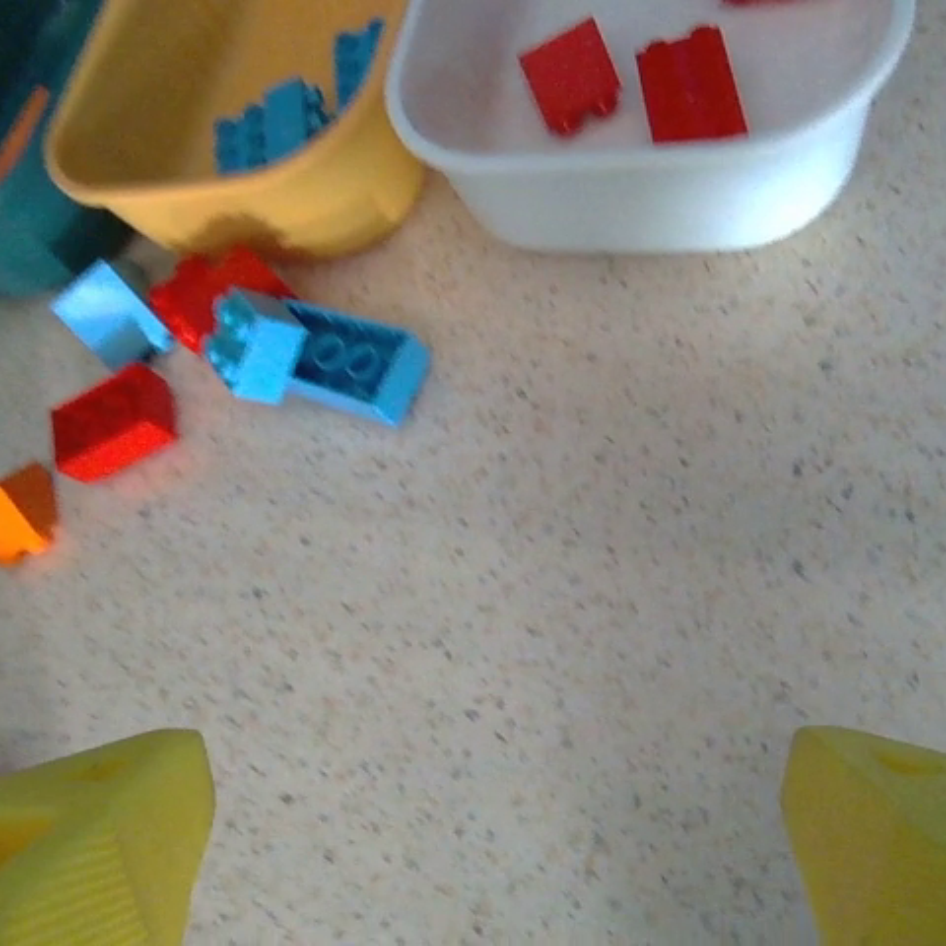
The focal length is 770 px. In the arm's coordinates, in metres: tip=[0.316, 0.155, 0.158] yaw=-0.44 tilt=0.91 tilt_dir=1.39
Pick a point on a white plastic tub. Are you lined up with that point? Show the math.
White plastic tub: pixel (596, 192)
Spot straight below the gripper: (656, 793)
Offset right in the picture ≈ 0.005 m (measured in the arm's xy plane; from this camera angle, the point appears left of the landing spot)
Offset up in the picture ≈ 0.174 m
Picture right, in the arm's axes = (cos(yaw), sin(yaw)) = (cos(-0.44), sin(-0.44)) = (0.905, -0.426)
Picture up, in the arm's axes = (-sin(yaw), cos(yaw)) = (0.426, 0.905)
Move = offset right × picture right + offset up × picture up = 0.005 × (0.905, -0.426) + 0.174 × (0.426, 0.905) = (0.079, 0.155) m
Goal = tip + move = (0.316, 0.155) + (0.079, 0.155) = (0.395, 0.310) m
Length of the move = √(0.079² + 0.155²) = 0.174 m
Lined up (within 0.02 m)? 0.174 ≥ 0.02, so no
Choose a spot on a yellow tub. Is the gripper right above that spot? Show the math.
Yellow tub: pixel (168, 67)
Spot straight below the gripper: (656, 793)
Offset right in the picture ≈ -0.198 m
Offset up in the picture ≈ 0.331 m
Picture right, in the arm's axes = (cos(yaw), sin(yaw)) = (cos(-0.44), sin(-0.44)) = (0.905, -0.426)
Picture up, in the arm's axes = (-sin(yaw), cos(yaw)) = (0.426, 0.905)
Move = offset right × picture right + offset up × picture up = -0.198 × (0.905, -0.426) + 0.331 × (0.426, 0.905) = (-0.038, 0.384) m
Goal = tip + move = (0.316, 0.155) + (-0.038, 0.384) = (0.278, 0.539) m
Length of the move = √((-0.038)² + 0.384²) = 0.386 m
Lined up (within 0.02 m)? 0.386 ≥ 0.02, so no
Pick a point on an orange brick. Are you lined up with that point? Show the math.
Orange brick: pixel (0, 523)
Spot straight below the gripper: (656, 793)
Offset right in the picture ≈ -0.256 m
Offset up in the picture ≈ 0.108 m
Picture right, in the arm's axes = (cos(yaw), sin(yaw)) = (cos(-0.44), sin(-0.44)) = (0.905, -0.426)
Picture up, in the arm's axes = (-sin(yaw), cos(yaw)) = (0.426, 0.905)
Move = offset right × picture right + offset up × picture up = -0.256 × (0.905, -0.426) + 0.108 × (0.426, 0.905) = (-0.186, 0.207) m
Goal = tip + move = (0.316, 0.155) + (-0.186, 0.207) = (0.130, 0.362) m
Length of the move = √((-0.186)² + 0.207²) = 0.278 m
Lined up (within 0.02 m)? 0.278 ≥ 0.02, so no
